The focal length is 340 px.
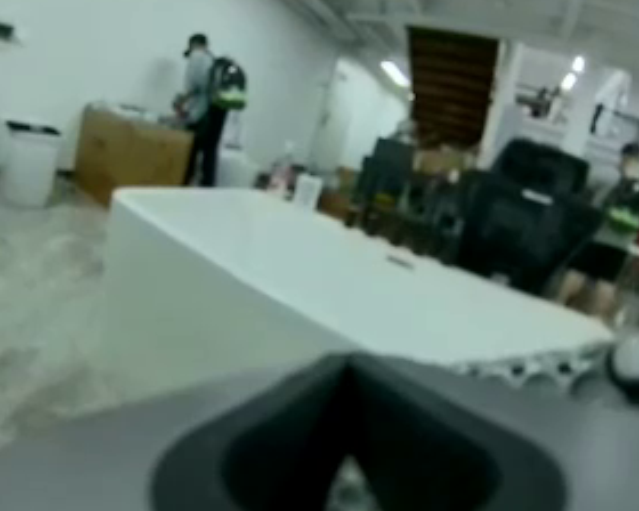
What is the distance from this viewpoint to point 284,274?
0.772 metres

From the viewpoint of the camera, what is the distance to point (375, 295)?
0.810 metres

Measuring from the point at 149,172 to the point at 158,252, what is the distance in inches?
73.06

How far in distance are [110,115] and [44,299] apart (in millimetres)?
1632

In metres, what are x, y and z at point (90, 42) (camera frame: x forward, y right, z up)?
(2.148, -1.885, 1.611)

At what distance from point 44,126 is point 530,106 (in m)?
5.852

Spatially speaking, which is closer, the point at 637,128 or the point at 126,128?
the point at 126,128

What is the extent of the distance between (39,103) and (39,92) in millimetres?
88

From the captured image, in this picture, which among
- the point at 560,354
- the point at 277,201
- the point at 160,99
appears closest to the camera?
the point at 560,354

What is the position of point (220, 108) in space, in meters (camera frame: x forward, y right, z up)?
(2.637, -0.847, 1.200)

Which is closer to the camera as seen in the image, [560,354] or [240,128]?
[560,354]

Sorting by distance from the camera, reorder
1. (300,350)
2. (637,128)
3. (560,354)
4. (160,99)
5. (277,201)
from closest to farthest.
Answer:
(560,354), (300,350), (277,201), (160,99), (637,128)

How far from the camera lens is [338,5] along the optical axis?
12.687 ft

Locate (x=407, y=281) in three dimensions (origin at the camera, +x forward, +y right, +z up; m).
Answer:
(0.955, 0.245, -0.078)

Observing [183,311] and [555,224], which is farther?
[555,224]

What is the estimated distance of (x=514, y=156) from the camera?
3.302 feet

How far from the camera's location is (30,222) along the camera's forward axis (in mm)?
1729

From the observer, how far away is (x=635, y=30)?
85.85 inches

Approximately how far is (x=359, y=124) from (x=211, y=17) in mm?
3526

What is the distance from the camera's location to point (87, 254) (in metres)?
1.657

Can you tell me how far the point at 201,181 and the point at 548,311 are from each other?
2806mm

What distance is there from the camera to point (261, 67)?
382.2cm

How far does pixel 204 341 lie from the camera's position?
78.1 cm
